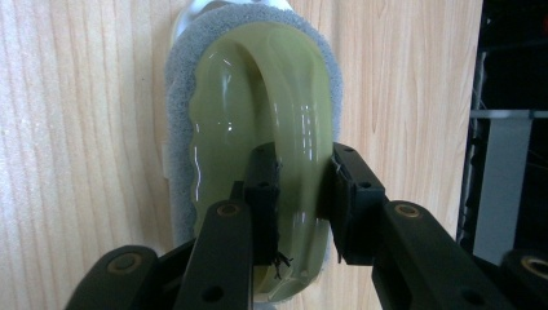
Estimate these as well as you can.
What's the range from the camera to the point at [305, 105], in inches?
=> 3.5 in or so.
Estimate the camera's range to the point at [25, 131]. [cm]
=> Depth: 10.9 cm.
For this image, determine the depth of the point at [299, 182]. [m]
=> Maybe 0.091 m.
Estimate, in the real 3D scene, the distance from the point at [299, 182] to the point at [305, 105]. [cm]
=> Looks like 2.5 cm.
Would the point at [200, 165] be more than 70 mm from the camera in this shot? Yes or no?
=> Yes.
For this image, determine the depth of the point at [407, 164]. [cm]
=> The point at [407, 164] sits about 27.7 cm away.
